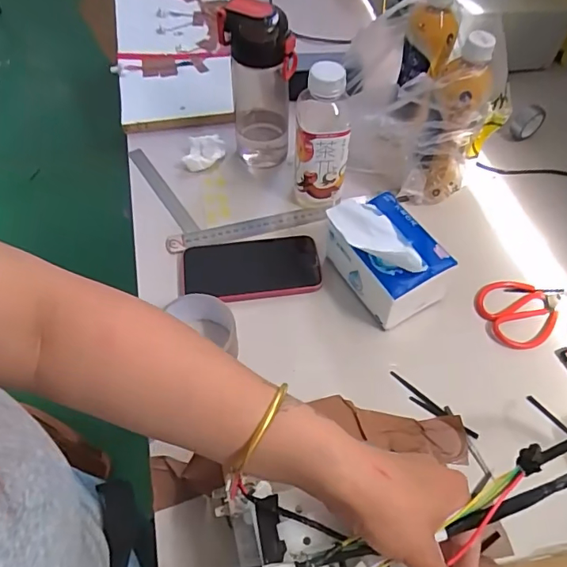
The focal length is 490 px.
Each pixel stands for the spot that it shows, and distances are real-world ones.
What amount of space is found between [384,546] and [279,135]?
0.525m

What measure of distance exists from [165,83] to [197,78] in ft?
0.164

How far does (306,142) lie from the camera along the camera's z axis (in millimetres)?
565

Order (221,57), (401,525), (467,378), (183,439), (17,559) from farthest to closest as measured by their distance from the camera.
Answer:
(221,57) > (467,378) > (183,439) > (401,525) > (17,559)

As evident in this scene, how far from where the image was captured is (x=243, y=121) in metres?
0.704

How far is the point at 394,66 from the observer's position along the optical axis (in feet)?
2.361

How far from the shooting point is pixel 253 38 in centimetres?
54.3

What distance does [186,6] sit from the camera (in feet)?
2.931

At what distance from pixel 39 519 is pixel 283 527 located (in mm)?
182

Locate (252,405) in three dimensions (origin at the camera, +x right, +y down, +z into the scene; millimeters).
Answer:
(-19, 75, 303)

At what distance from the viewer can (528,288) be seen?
589mm

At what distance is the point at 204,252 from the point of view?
23.98 inches

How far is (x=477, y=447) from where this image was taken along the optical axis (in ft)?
1.572

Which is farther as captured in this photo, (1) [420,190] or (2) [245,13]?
(1) [420,190]

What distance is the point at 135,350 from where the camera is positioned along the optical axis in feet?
0.974

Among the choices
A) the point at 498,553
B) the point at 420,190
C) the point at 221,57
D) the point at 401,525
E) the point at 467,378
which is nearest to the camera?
the point at 401,525

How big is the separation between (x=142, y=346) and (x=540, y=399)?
424 millimetres

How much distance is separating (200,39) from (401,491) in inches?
31.38

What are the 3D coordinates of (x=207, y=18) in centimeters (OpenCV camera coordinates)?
(-13.3, -46.9, 87.3)

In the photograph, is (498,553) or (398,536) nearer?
(398,536)

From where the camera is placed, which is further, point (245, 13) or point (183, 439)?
point (245, 13)

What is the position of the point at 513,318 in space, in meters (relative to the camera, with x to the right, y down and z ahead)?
(0.271, 0.041, 0.562)

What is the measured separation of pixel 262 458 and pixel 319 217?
396 mm
